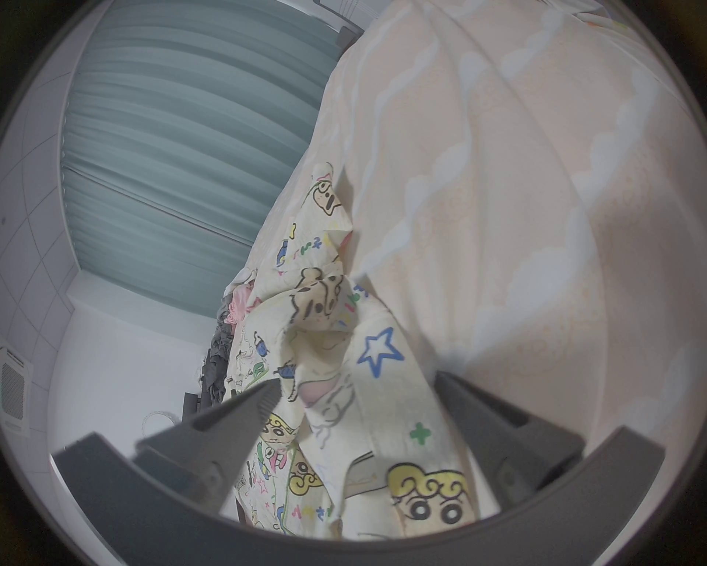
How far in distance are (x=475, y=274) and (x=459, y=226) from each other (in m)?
0.024

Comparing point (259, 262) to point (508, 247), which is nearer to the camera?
point (508, 247)

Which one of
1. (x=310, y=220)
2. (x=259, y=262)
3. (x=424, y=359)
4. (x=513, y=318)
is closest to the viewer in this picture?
(x=513, y=318)

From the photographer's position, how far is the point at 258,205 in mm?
1365

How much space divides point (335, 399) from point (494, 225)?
10.0 cm

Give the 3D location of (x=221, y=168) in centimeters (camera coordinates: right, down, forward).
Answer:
(-95.2, -83.2, 107.6)

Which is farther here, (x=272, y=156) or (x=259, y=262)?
(x=272, y=156)

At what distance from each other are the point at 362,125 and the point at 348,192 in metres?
0.065

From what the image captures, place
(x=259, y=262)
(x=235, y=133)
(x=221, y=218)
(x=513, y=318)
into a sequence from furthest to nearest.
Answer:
1. (x=221, y=218)
2. (x=235, y=133)
3. (x=259, y=262)
4. (x=513, y=318)

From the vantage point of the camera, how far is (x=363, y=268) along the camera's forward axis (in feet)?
0.429

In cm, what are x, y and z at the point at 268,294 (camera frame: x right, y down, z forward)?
(-6.8, 0.9, 14.5)

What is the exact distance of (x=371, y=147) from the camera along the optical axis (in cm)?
13.2

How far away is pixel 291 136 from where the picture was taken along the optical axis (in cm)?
105.3

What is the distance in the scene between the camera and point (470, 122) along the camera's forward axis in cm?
6.9

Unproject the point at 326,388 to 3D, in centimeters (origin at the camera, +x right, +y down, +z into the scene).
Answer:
(-1.3, 5.0, 8.4)

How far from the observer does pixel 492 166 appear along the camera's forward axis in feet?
0.209

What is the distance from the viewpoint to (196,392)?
180.0 cm

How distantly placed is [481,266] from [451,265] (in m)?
0.014

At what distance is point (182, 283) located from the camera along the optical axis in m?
1.751

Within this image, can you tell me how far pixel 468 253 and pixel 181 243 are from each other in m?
2.176

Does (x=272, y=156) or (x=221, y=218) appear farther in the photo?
(x=221, y=218)

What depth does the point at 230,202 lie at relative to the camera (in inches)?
50.69

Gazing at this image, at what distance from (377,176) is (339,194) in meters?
0.070
